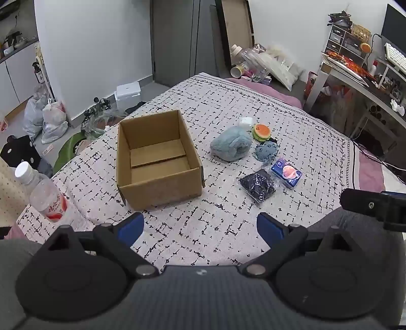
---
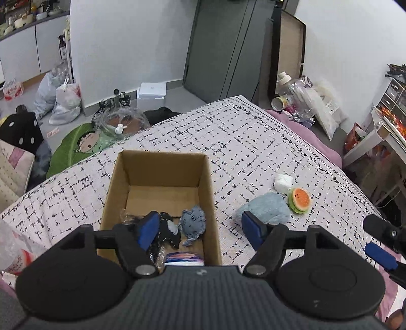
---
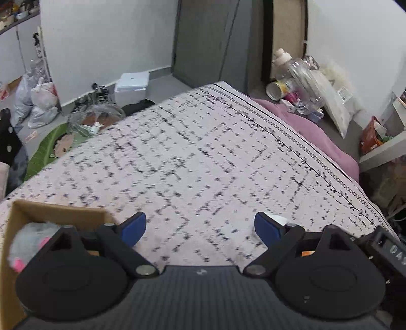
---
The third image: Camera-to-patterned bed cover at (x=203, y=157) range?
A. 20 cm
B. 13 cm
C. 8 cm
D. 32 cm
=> D
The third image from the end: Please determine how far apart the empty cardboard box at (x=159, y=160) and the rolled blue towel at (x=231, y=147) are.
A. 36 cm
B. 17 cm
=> B
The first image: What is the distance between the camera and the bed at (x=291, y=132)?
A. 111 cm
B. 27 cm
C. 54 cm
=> C
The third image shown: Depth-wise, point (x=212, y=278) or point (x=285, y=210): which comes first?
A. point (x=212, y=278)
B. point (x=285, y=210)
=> A
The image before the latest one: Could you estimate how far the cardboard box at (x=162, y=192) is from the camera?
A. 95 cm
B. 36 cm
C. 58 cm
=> B
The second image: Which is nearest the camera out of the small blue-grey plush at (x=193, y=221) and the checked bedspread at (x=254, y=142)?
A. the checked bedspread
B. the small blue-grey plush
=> B
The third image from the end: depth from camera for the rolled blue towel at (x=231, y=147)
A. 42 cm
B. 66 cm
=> A
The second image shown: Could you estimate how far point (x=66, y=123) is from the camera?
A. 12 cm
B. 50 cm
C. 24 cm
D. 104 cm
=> D
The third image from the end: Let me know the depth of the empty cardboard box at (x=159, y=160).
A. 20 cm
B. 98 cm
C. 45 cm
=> C
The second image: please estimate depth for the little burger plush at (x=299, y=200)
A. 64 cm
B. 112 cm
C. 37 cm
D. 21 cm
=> C
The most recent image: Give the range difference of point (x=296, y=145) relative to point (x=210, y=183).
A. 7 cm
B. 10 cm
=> A
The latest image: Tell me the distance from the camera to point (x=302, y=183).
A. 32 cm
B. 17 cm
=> A
